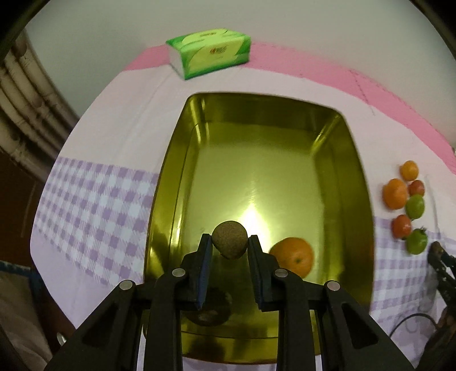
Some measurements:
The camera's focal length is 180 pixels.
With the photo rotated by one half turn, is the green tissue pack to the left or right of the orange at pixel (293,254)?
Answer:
right
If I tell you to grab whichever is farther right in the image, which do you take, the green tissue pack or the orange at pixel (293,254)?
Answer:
the orange
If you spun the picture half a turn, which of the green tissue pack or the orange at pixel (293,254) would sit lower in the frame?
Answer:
the green tissue pack
